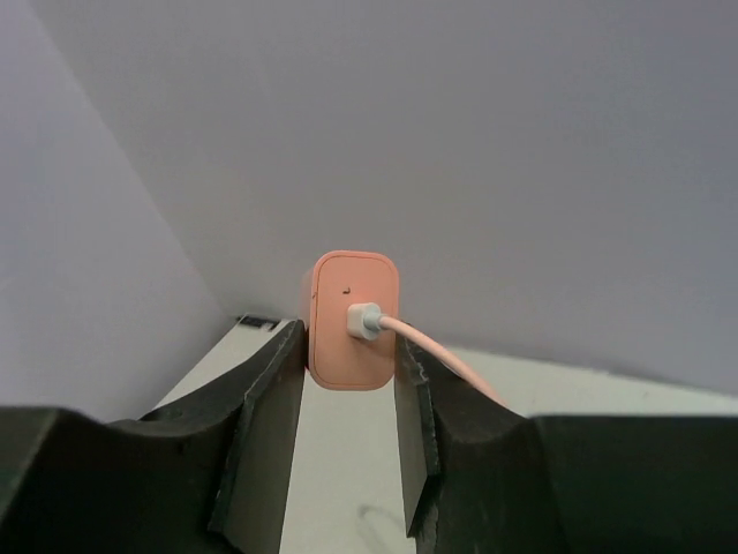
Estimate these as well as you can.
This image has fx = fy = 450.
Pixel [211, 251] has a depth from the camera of 91.5 centimeters.
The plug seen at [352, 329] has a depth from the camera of 14.0 centimeters.
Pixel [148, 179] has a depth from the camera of 86.4 centimeters.
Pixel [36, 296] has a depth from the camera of 72.8 centimeters.
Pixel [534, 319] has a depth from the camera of 61.7 centimeters.
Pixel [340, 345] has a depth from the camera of 14.2 centimeters.
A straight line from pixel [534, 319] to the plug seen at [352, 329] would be 53.2 centimeters long.
